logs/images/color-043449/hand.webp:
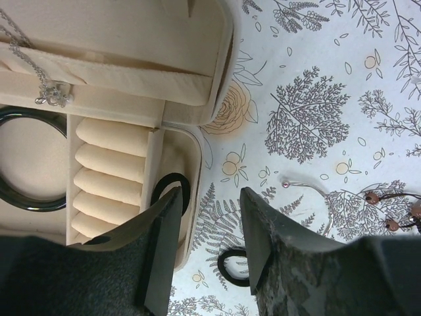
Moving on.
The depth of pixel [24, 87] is 14.3 cm.
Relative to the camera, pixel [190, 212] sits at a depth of 18.7 cm.
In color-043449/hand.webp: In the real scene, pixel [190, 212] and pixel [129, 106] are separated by 8.6 cm, point to point.
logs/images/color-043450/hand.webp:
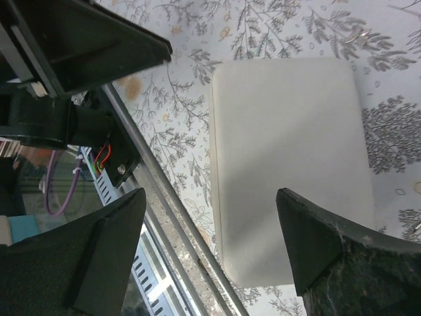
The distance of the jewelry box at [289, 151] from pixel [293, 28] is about 15.3 cm.
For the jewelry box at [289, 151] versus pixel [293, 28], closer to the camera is the jewelry box at [289, 151].
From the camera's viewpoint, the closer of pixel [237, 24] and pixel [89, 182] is pixel [237, 24].
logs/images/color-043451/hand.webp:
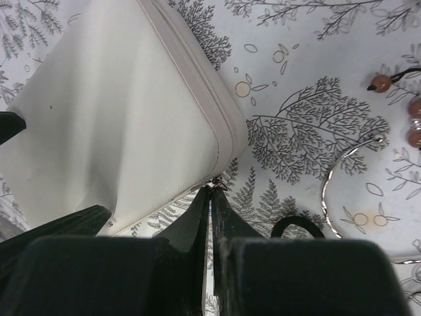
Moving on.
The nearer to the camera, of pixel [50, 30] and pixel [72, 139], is pixel [72, 139].
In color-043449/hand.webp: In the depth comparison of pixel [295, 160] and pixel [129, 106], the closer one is pixel [129, 106].
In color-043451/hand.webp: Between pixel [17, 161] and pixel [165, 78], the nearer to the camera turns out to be pixel [165, 78].
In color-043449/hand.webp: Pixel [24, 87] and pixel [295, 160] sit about 17.4 cm from each other.
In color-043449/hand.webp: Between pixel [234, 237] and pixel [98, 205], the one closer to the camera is pixel [98, 205].
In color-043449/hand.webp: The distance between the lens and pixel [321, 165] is 18.4 cm.
